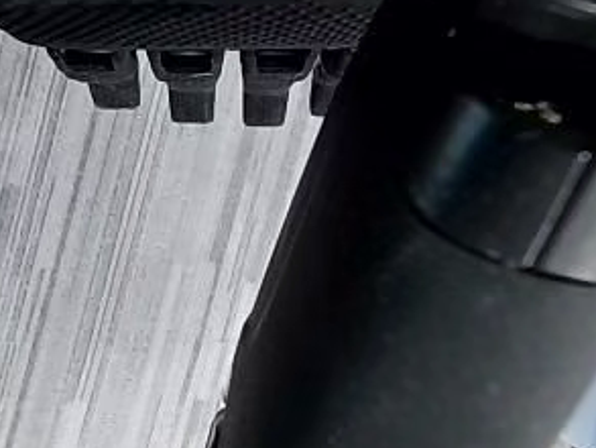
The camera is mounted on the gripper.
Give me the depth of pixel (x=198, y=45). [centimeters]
9.5
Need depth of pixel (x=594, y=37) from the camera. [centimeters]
6.1
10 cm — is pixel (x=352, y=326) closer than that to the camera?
Yes.
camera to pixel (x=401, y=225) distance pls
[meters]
0.064
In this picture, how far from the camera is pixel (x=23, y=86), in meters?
0.606
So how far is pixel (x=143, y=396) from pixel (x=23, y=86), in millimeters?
478
